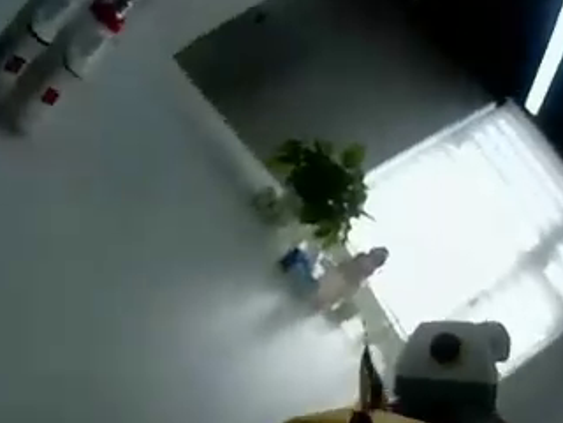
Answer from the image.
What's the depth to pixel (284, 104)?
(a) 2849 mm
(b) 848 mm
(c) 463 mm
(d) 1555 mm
(a)
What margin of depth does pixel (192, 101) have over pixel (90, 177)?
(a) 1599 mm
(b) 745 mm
(b)
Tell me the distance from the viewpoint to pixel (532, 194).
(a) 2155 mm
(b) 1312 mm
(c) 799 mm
(a)
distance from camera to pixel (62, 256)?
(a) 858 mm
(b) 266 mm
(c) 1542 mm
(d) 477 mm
(b)
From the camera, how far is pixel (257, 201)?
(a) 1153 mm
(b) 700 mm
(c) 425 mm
(a)
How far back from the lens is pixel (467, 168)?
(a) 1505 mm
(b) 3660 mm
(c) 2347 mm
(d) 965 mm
(c)
